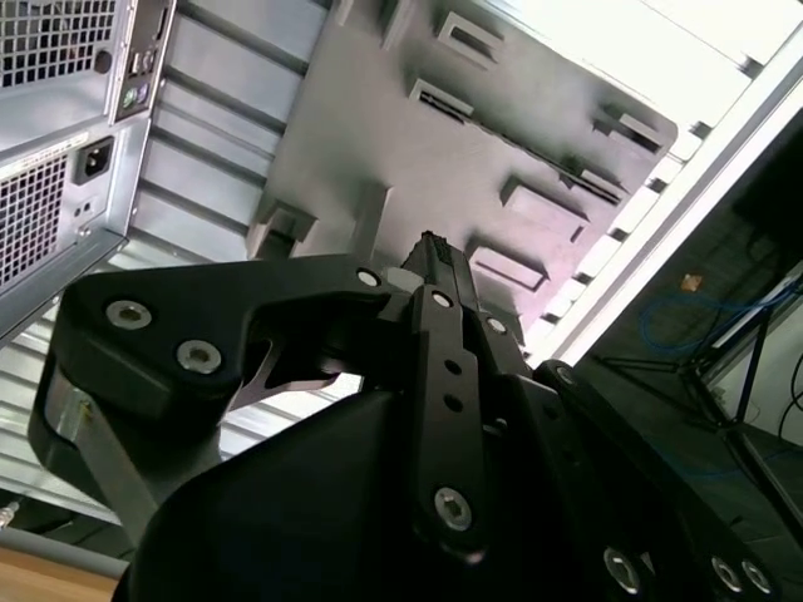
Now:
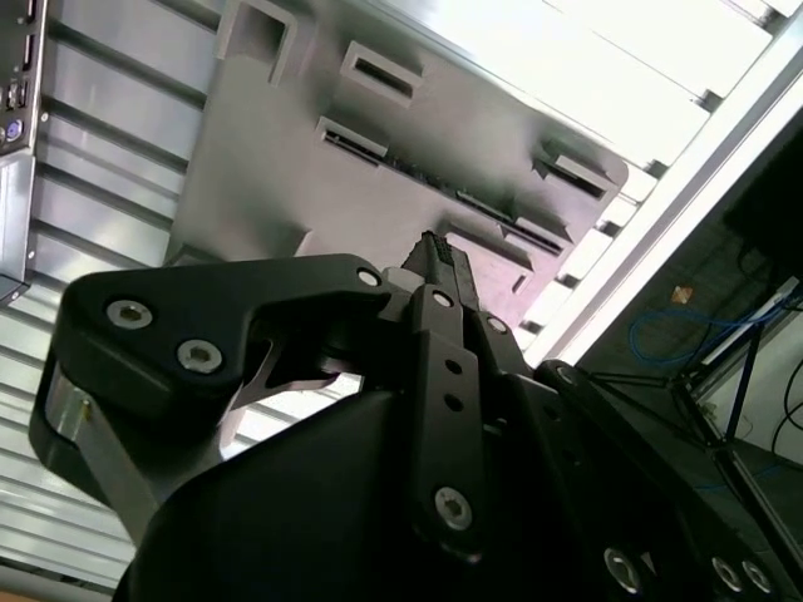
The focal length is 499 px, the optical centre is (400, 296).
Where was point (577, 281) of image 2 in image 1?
[626, 235]
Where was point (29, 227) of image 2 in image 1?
[137, 185]
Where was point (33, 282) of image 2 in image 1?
[131, 238]
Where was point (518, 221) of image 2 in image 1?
[583, 173]
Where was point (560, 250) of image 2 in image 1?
[618, 200]
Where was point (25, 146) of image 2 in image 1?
[146, 108]
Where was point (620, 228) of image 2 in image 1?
[666, 186]
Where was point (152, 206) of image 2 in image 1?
[249, 165]
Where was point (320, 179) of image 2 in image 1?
[405, 139]
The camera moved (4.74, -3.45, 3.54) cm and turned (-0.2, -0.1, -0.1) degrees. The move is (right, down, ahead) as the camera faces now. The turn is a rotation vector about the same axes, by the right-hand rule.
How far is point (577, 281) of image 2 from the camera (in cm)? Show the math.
In image 1: (626, 235)
Lens distortion: small
With the camera's turn undone = (626, 235) rotated by (0.2, 0.1, 0.1) degrees = (627, 234)
Parallax in x = 627 - 577 = 50 px
Pixels from centre = 627 - 400 = 227 px
Depth = (focal length * move right - pixels from centre * move ahead) / parallax = (499 * 4.74 - 227 * 3.54) / 50 = (2365.26 - 803.58) / 50 = 1561.68 / 50 = 31.2 cm
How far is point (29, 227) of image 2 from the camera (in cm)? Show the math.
In image 1: (137, 185)
Lens distortion: small
With the camera's turn undone = (137, 185) rotated by (0.2, 0.1, 0.1) degrees = (138, 183)
Parallax in x = 138 - 29 = 109 px
Pixels from centre = 138 - 400 = -262 px
Depth = (focal length * move right - pixels from centre * move ahead) / parallax = (499 * 4.74 - (-262) * 3.54) / 109 = (2365.26 - (-927.48)) / 109 = 3292.74 / 109 = 30.2 cm
